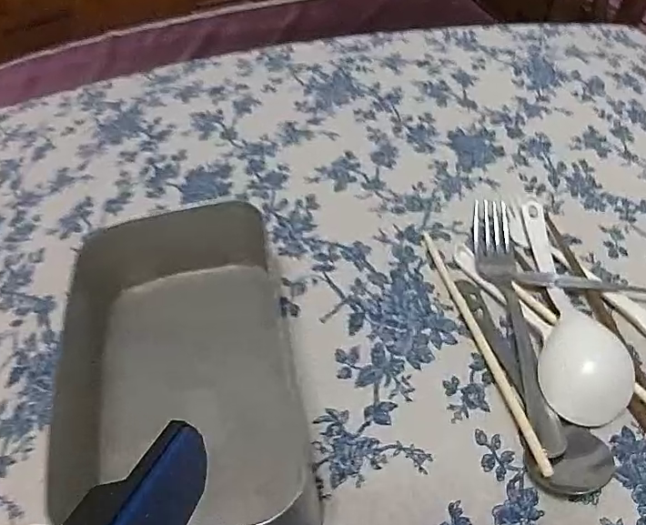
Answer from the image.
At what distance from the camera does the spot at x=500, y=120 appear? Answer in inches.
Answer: 19.4 inches.
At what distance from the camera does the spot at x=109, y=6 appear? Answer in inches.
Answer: 45.5 inches.
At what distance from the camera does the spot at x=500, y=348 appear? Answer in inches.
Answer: 12.1 inches.
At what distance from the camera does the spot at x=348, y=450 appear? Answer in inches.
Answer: 10.9 inches.
